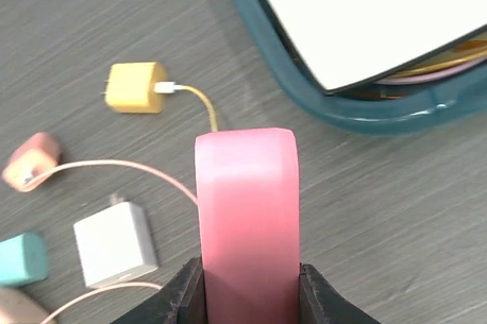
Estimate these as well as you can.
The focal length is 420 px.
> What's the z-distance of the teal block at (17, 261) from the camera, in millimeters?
354 millimeters.
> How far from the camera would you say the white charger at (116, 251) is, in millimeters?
329 millimeters.
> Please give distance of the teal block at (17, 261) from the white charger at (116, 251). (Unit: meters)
0.10 meters.
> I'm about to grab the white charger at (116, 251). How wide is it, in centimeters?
6 centimeters.
